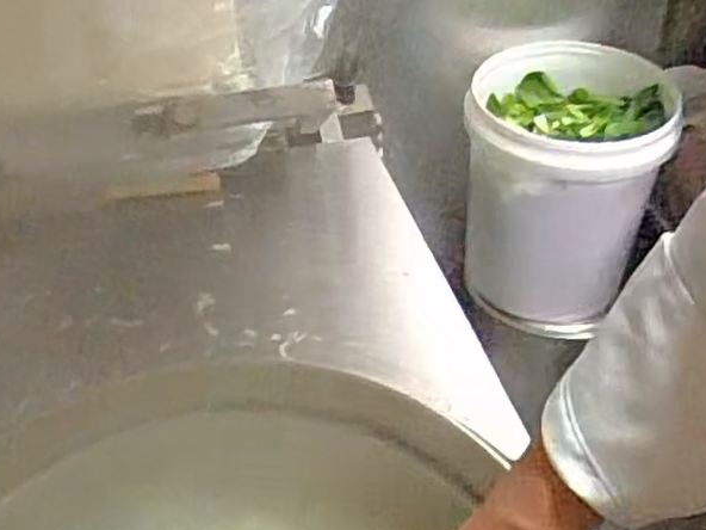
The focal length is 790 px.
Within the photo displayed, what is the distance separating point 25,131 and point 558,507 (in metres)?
0.698

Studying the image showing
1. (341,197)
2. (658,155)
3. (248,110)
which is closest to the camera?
(248,110)

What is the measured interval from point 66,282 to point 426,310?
17.98 inches

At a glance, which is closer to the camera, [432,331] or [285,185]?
[432,331]

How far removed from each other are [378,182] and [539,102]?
49.9cm

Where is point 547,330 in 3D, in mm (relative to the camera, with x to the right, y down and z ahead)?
(334, 111, 1376)

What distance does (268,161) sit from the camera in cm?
94.0

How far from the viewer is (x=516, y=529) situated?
37.3cm

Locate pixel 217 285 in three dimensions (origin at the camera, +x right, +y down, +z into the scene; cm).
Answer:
(-12.9, 2.0, 74.9)

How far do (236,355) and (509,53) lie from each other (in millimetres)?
810

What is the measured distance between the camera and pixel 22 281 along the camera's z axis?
91.6 centimetres

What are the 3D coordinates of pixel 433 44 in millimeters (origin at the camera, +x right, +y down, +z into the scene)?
(129, -354, 1266)

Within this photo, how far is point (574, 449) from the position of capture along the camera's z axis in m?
0.370

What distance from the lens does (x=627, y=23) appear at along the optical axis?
133.4 centimetres

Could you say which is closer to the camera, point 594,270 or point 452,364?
point 452,364

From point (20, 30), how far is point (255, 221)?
30.3cm

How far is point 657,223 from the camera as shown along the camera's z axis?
126.7cm

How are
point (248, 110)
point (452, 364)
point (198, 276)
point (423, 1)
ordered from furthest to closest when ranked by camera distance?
point (423, 1), point (198, 276), point (452, 364), point (248, 110)

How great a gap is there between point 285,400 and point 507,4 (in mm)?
877

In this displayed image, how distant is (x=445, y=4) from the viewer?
1.247m

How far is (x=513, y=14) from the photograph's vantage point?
1283mm

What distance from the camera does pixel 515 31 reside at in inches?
51.37

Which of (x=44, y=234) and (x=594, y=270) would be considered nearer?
(x=44, y=234)
